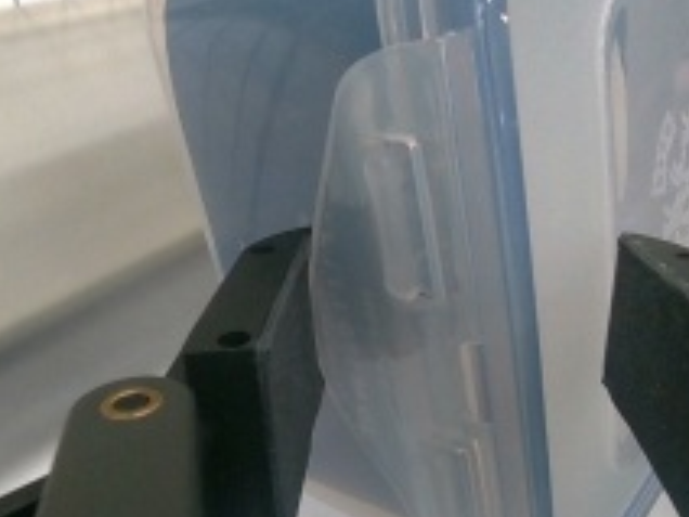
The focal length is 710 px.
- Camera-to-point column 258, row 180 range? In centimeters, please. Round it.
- 14 cm
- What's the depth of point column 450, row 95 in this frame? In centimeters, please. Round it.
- 10 cm
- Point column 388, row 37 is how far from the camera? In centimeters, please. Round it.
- 10 cm
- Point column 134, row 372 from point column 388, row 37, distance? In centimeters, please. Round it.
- 19 cm
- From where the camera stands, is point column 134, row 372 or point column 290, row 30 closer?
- Point column 290, row 30
